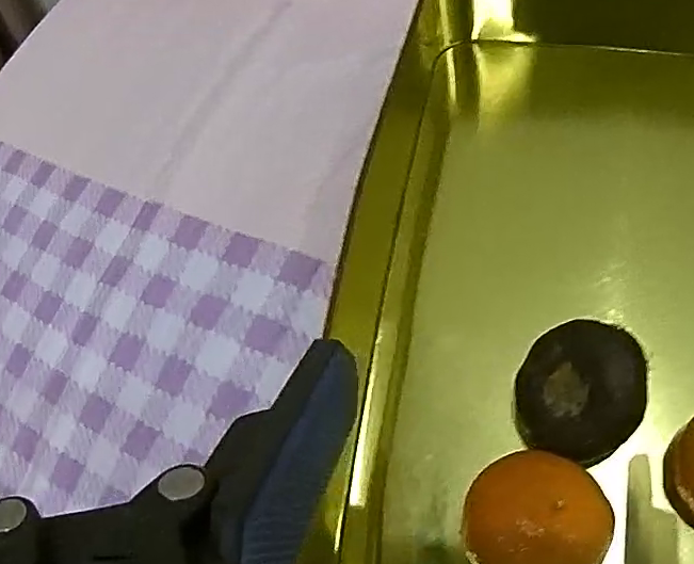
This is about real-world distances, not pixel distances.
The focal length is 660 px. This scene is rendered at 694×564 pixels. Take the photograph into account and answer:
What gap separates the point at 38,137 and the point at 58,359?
0.410ft

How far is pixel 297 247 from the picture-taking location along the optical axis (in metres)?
0.241

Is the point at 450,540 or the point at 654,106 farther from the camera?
the point at 654,106

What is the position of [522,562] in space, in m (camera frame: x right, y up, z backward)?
(0.039, -0.071, -0.151)

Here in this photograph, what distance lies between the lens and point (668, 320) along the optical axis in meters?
0.196

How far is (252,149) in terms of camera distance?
0.268 m

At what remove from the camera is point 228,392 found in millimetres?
223

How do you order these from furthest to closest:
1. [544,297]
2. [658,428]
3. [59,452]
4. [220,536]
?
[59,452], [544,297], [658,428], [220,536]

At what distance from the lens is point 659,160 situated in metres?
0.221

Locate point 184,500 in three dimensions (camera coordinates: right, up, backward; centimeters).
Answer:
(-2.3, -2.9, -8.4)

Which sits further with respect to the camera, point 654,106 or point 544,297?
point 654,106

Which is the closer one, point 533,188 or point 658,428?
point 658,428

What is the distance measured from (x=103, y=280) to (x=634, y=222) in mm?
207

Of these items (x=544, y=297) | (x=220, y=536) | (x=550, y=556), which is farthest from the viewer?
(x=544, y=297)

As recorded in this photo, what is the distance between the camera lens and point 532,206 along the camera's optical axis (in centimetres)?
22.6

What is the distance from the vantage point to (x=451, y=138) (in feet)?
0.806

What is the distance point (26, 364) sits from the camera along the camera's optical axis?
0.252 meters

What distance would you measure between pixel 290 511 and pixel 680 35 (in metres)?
0.239

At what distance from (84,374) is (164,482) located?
6.80 inches

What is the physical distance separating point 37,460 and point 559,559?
19.1 centimetres

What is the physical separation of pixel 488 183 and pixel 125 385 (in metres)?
0.156

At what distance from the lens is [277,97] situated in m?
0.279

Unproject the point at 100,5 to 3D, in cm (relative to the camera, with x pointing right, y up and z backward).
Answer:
(-15.7, 15.2, -35.0)
